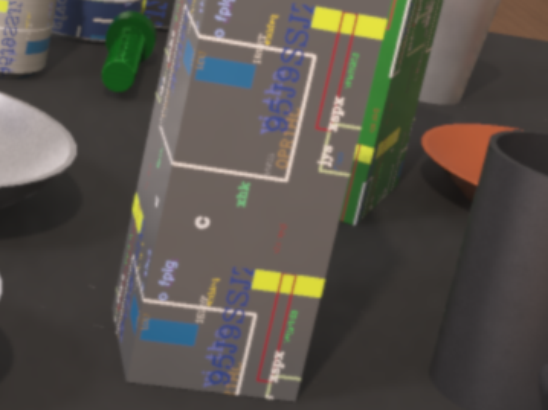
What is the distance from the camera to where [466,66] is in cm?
122.2

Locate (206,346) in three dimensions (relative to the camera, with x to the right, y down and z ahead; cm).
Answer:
(-2.6, 5.5, 71.4)

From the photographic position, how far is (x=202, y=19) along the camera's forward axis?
0.668 meters

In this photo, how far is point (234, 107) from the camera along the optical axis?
0.681 metres

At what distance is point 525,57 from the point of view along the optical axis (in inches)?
56.08

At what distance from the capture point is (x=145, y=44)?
3.758ft

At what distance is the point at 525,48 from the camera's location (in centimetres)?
145.7

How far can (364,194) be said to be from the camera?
0.947 metres

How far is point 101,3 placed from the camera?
1.165 meters

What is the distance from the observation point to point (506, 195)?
0.733 metres
